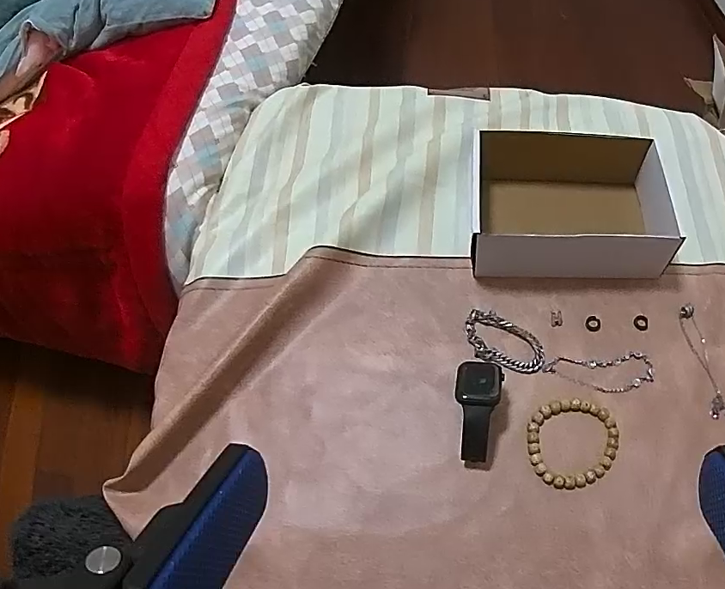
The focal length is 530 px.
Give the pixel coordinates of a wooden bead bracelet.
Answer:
(573, 444)

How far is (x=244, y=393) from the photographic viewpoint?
453 millimetres

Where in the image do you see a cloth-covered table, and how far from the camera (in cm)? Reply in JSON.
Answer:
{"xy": [319, 397], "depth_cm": 44.2}

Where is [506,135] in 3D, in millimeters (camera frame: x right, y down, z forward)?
(132, -152, 468)

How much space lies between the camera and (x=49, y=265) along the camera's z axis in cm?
60.8

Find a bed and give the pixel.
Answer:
(4,156)

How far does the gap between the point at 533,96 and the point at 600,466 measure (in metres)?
0.42

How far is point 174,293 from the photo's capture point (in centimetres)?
58.4

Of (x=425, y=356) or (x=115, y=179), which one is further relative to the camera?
(x=115, y=179)

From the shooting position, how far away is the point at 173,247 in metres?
0.56

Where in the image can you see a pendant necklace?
(701, 354)

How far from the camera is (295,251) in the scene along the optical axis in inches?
20.31

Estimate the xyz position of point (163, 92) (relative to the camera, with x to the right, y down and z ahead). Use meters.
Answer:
(-0.260, -0.247, 0.596)

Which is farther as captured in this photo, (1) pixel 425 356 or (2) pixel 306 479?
(1) pixel 425 356

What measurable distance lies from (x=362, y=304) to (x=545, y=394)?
0.591 feet

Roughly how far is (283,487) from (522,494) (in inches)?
7.59

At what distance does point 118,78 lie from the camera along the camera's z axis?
2.093 ft

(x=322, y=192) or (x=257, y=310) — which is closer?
(x=257, y=310)

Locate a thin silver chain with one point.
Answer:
(604, 374)

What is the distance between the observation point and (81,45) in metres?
0.72

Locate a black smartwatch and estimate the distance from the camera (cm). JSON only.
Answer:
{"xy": [479, 402], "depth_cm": 37.0}

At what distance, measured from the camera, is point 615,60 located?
1.25m

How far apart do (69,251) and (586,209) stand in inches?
23.59
